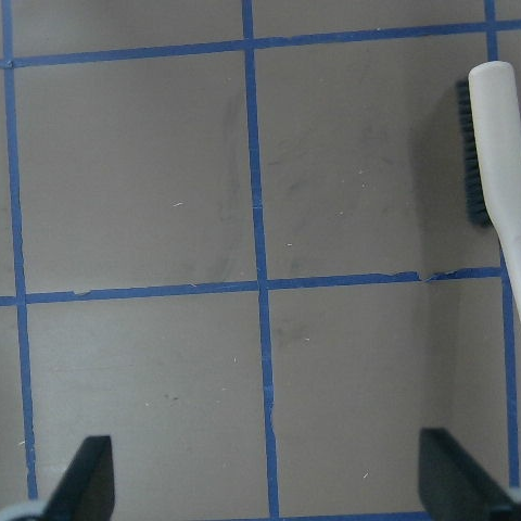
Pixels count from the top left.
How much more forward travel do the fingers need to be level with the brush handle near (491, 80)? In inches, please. 11.7 in.
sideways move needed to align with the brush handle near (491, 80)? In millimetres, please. 215 mm right.
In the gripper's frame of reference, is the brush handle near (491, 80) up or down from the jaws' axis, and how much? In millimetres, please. 185 mm up.
